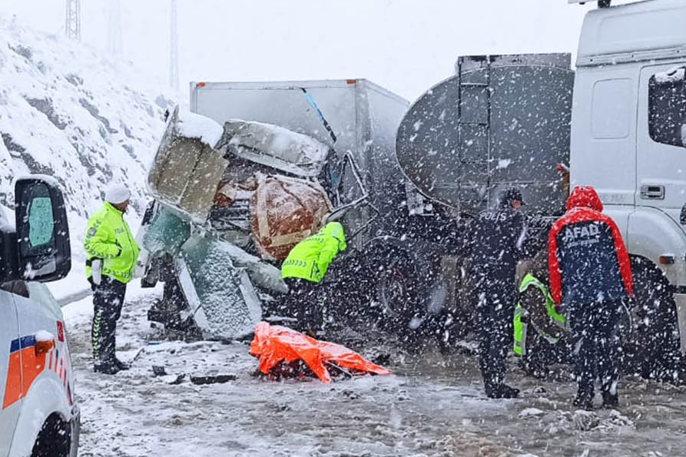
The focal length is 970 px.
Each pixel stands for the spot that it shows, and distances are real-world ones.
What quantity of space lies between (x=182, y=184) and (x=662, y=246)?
4631 mm

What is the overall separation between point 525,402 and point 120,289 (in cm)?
355

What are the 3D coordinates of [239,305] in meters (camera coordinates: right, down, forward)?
(-1.01, 0.75, 9.46)

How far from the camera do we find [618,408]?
6787 millimetres

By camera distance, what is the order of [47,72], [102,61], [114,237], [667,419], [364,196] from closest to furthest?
[667,419]
[114,237]
[364,196]
[47,72]
[102,61]

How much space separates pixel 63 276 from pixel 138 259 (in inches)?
270

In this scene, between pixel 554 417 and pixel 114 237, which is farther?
pixel 114 237

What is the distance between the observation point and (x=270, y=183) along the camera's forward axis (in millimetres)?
9552

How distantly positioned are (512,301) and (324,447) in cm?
203

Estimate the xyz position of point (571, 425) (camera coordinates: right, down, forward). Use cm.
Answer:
(149, 128, 633)

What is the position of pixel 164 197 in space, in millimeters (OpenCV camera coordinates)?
(-1771, -311, 9595)

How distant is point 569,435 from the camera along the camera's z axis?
612 centimetres

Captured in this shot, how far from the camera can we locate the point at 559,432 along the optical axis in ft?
20.3

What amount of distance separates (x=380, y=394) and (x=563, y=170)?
256cm

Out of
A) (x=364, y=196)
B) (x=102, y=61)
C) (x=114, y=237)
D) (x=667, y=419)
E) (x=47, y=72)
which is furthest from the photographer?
(x=102, y=61)

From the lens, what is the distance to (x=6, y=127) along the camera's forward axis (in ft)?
80.0

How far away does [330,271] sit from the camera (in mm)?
9660

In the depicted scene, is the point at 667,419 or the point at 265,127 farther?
the point at 265,127

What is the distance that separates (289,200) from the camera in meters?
9.45

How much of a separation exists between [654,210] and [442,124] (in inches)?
91.9

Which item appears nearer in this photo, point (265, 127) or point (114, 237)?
point (114, 237)

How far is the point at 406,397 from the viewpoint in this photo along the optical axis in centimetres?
730

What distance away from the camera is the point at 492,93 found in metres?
8.69
